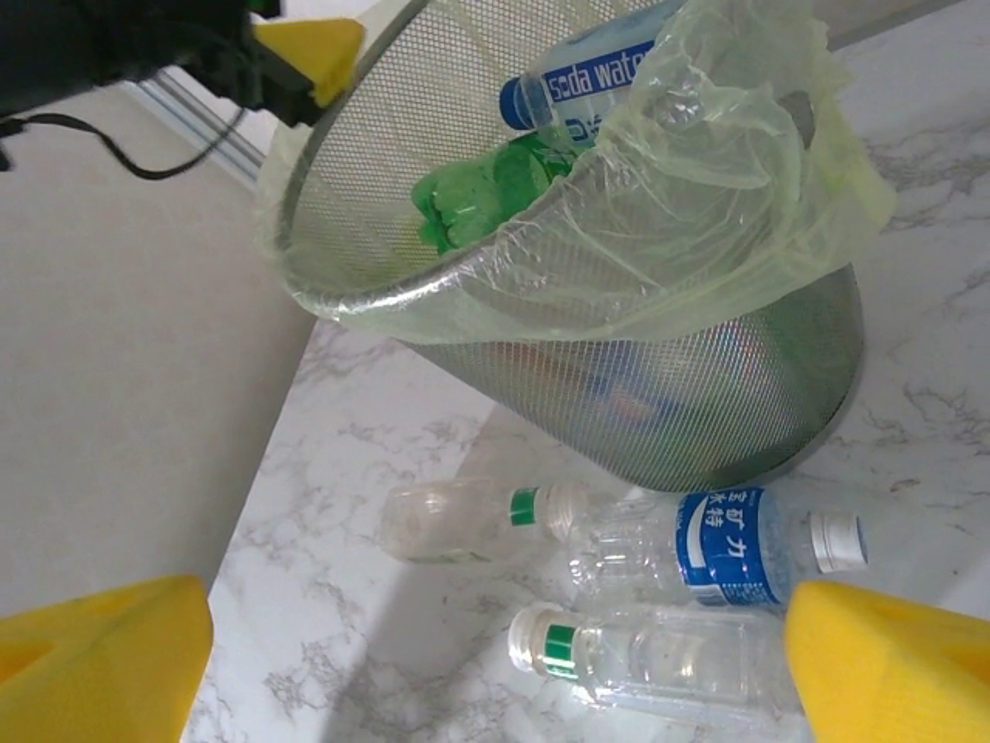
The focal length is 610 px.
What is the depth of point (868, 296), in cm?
40.2
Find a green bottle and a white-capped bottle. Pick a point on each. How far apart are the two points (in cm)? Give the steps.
Green bottle: at (466, 197), depth ≈ 35.7 cm
White-capped bottle: at (686, 664), depth ≈ 32.1 cm
Offset in the image plane ≈ 28.4 cm
Depth offset = 35.7 − 32.1 = 3.6 cm
Total distance = √(offset in the image plane² + depth offset²) = √(28.4² + 3.6²) = 28.6 cm
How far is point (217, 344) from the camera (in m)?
0.815
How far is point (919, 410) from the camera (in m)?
0.352
